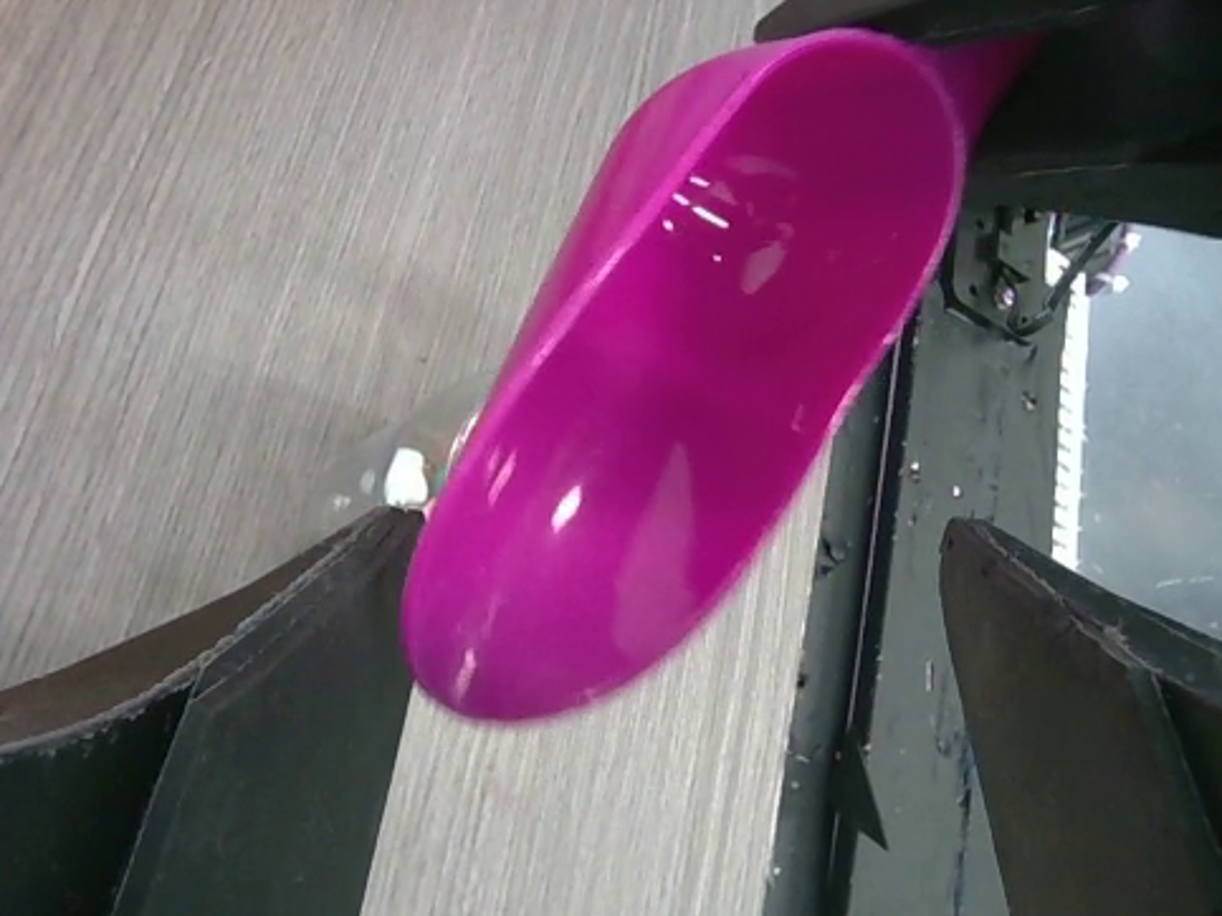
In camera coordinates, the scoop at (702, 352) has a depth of 6.6 in.
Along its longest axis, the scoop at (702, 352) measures 4.4 in.
